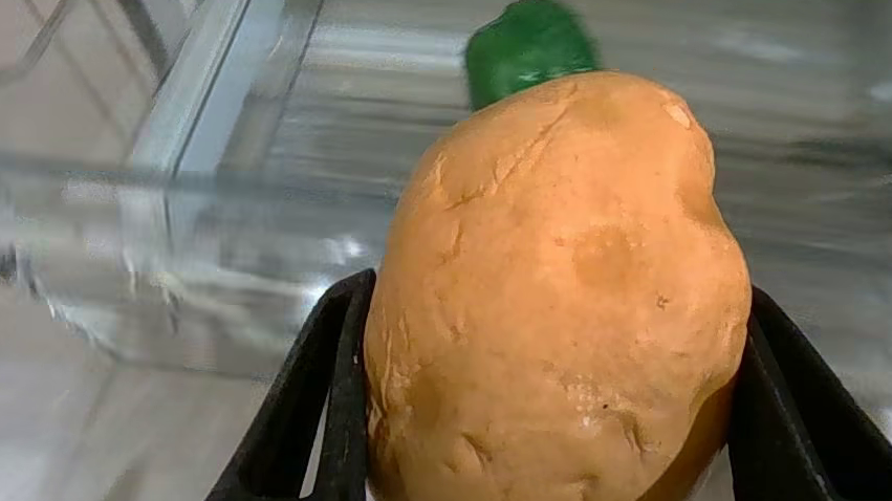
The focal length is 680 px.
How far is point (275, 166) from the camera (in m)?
0.483
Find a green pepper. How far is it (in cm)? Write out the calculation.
Pixel: (529, 49)
Edge pixels: (466, 66), (581, 27)
Apparent size = sqrt((581 - 466)^2 + (66 - 27)^2) = 121 px
Real size: about 6.4 cm
Depth = focal length * real size / apparent size = 680 * 6.4 / 121 = 36.0 cm
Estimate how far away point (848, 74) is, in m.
0.463
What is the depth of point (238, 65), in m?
0.420
